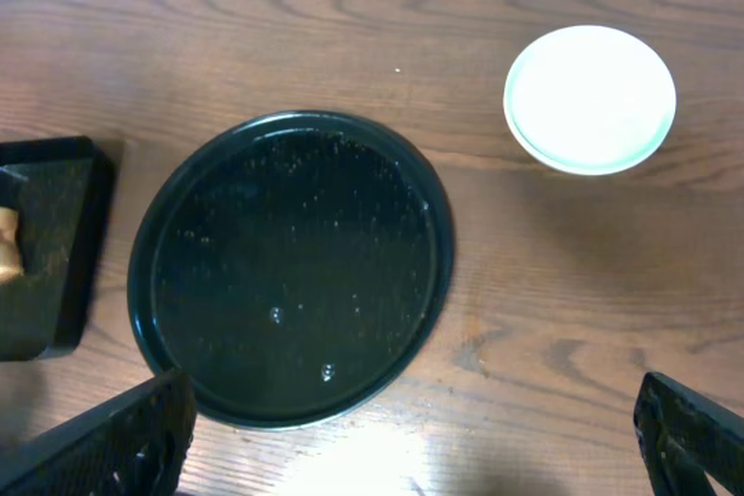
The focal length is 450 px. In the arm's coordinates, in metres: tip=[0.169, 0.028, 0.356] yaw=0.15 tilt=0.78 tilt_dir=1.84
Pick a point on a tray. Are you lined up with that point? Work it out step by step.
Tray: pixel (292, 262)
Going straight down, the gripper lands at: (453, 408)
Gap right in the picture ≈ -0.175 m
Gap up in the picture ≈ 0.154 m
Picture right, in the arm's axes = (cos(yaw), sin(yaw)) = (cos(0.15), sin(0.15)) = (0.989, 0.149)
Picture up, in the arm's axes = (-sin(yaw), cos(yaw)) = (-0.149, 0.989)
Move = gap right × picture right + gap up × picture up = -0.175 × (0.989, 0.149) + 0.154 × (-0.149, 0.989) = (-0.196, 0.126) m
Goal = tip + move = (0.169, 0.028) + (-0.196, 0.126) = (-0.027, 0.154) m
Length of the move = √((-0.196)² + 0.126²) = 0.233 m
Lined up (within 0.02 m)? 0.233 ≥ 0.02, so no
